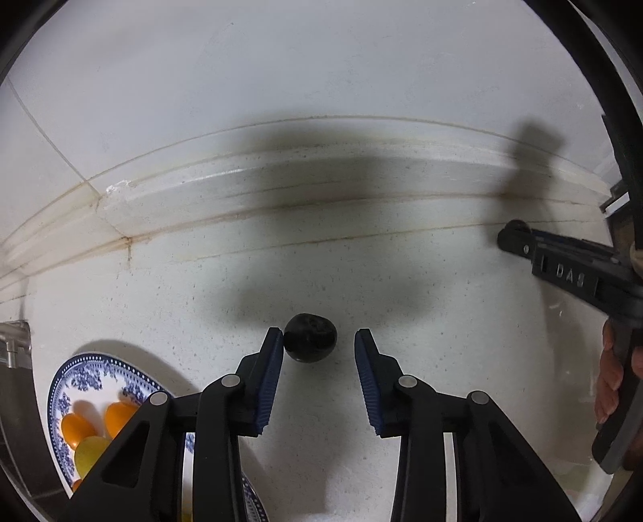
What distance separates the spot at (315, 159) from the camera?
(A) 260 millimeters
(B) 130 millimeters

B

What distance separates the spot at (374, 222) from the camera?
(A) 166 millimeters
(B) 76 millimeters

A

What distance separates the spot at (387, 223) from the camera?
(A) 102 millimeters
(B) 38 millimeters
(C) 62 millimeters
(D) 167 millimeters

D

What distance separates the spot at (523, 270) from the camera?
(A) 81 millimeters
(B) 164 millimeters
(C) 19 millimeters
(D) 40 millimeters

B

